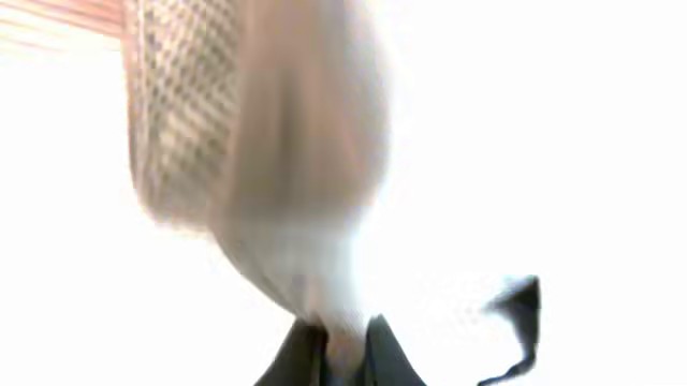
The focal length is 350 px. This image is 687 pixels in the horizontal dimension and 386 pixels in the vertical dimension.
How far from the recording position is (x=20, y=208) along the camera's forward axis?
0.11 meters

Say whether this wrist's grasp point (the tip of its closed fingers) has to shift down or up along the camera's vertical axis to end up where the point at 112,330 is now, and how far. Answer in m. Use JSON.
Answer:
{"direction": "down", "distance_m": 0.028}

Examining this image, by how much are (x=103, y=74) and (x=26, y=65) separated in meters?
0.02

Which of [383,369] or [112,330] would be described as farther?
[112,330]

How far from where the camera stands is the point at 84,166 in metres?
0.11

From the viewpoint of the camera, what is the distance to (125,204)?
0.404 ft

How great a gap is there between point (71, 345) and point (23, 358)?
18 millimetres

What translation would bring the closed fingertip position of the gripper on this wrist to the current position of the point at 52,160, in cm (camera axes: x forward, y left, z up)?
(1.3, 9.1, 4.4)

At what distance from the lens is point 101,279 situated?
0.453 feet

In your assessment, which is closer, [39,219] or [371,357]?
[371,357]

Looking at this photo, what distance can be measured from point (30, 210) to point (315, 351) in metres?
0.11

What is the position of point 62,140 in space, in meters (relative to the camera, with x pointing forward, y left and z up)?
(0.107, 0.087, 0.016)

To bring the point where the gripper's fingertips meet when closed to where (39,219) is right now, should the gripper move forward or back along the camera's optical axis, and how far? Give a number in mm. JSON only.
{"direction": "forward", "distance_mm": 23}

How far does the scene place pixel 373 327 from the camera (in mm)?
75

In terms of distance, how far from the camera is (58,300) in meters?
0.14

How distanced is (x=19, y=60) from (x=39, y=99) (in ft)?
0.04

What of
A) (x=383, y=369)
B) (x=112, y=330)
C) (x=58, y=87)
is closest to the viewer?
(x=383, y=369)

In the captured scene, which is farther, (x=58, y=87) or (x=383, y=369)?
(x=58, y=87)

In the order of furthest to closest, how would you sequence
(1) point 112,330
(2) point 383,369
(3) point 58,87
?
(1) point 112,330, (3) point 58,87, (2) point 383,369

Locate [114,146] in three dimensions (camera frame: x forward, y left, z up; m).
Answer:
(0.111, 0.074, 0.015)

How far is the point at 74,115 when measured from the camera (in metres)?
0.10

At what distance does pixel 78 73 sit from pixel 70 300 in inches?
3.74

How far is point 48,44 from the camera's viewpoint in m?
0.09

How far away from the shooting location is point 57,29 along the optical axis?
9.1cm

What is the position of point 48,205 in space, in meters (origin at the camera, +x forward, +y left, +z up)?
(0.116, 0.100, -0.004)

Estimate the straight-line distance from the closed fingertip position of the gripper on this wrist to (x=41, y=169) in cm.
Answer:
10.5

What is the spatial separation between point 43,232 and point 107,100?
2.24 inches
